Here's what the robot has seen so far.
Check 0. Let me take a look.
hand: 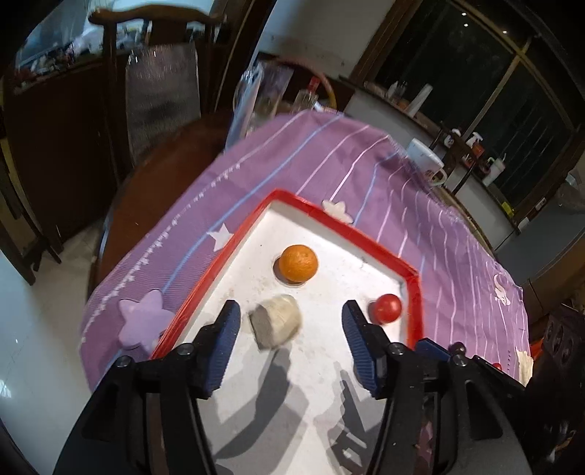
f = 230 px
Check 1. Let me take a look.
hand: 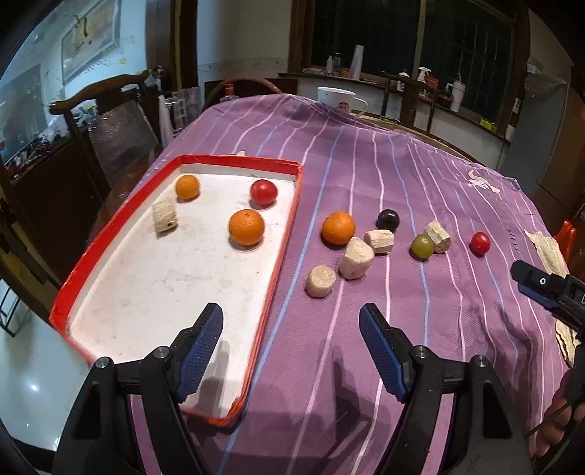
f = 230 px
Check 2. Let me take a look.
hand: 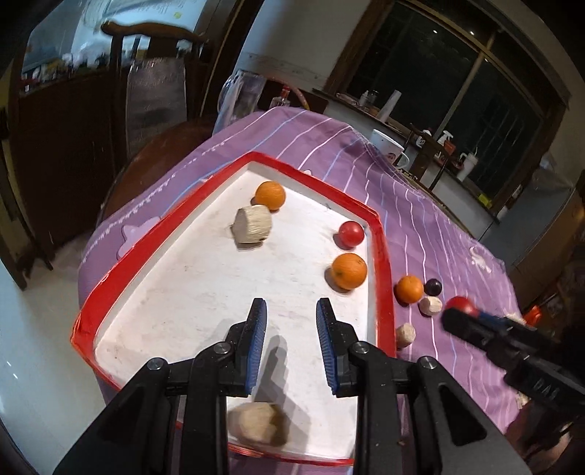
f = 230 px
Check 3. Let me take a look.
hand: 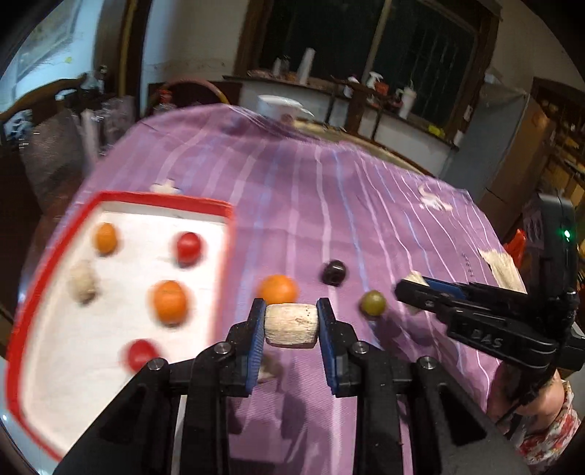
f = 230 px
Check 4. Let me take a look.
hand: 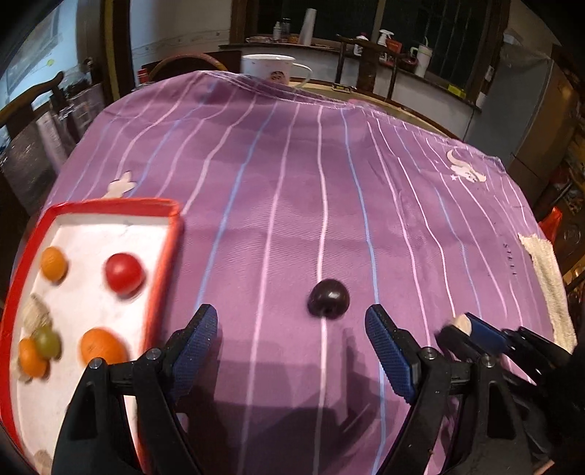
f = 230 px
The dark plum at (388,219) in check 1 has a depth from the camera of 24.4cm.
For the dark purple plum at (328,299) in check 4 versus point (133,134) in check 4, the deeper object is point (133,134) in check 4.
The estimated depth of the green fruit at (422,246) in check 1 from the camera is 21.5cm.
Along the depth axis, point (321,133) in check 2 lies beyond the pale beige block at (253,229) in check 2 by 27.8cm.
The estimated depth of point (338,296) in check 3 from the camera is 22.7cm.
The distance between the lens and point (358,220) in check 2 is 31.7cm.
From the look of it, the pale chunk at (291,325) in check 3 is 10.4cm from the camera.
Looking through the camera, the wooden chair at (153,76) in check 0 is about 31.3cm away.
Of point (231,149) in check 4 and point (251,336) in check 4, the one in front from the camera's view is point (251,336) in check 4.
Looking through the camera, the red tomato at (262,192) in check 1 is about 25.1cm away.
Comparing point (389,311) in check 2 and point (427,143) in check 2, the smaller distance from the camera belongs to point (389,311) in check 2.
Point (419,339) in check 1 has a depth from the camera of 15.9cm.
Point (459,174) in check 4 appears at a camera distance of 31.1cm.
